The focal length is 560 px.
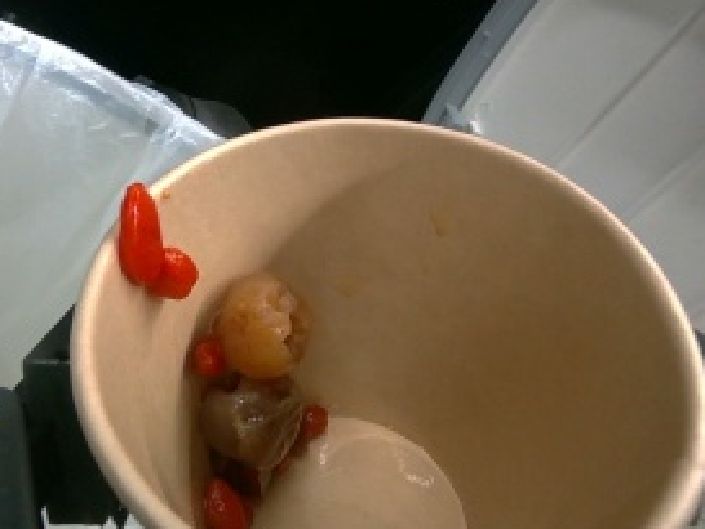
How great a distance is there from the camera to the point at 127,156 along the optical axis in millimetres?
215

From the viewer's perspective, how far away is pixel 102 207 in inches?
8.83

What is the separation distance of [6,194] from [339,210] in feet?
0.539

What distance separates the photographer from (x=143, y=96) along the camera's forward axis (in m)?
0.207

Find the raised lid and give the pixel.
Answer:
[688,101]

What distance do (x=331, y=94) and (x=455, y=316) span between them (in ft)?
5.095

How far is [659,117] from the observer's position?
0.157m

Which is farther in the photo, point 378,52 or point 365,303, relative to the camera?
point 378,52

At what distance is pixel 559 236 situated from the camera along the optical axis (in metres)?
0.092

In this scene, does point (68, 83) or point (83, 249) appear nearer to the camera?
point (68, 83)

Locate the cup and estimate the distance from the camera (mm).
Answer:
(479, 282), 109 mm

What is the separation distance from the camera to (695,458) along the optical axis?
0.065 metres

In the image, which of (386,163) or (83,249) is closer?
(386,163)

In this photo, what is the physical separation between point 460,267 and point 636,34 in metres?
0.105

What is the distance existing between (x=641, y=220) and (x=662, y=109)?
0.099 ft

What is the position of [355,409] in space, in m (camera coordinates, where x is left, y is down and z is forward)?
(0.000, 0.038, 0.147)

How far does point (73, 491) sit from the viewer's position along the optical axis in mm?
73

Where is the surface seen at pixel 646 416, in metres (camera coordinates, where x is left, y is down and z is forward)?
(-0.038, 0.020, 0.076)

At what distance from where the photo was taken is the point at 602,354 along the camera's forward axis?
0.086m
